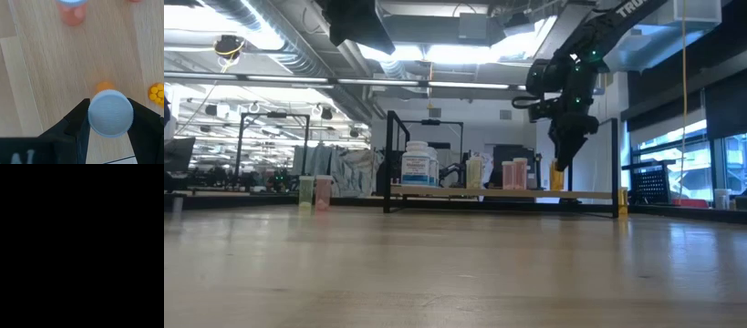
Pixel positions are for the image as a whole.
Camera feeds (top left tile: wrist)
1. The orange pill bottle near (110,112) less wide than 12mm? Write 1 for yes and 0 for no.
0
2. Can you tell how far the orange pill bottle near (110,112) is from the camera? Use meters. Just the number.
0.083
